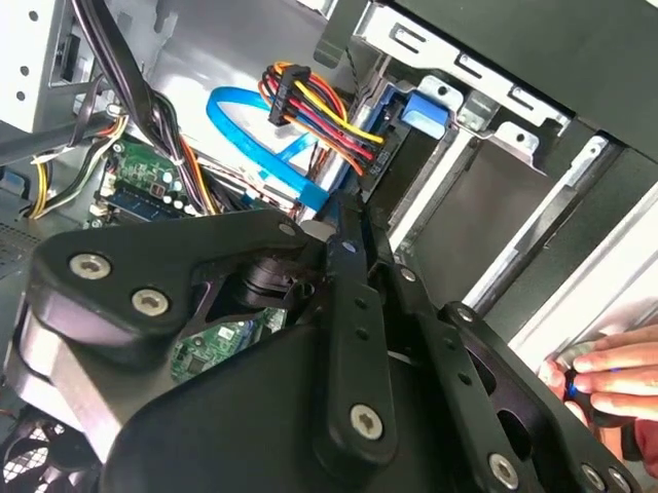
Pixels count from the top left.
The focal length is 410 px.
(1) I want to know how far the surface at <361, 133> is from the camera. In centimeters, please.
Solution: 16.1 cm
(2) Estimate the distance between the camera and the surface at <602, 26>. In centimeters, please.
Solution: 12.7 cm
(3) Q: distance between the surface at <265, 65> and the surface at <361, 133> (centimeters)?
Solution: 17.2 cm
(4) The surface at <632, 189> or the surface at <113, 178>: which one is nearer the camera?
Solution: The surface at <632, 189>
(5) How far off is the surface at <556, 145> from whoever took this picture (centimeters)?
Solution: 14.7 cm
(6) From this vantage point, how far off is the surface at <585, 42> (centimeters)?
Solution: 12.9 cm
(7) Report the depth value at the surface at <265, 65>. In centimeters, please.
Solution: 29.7 cm
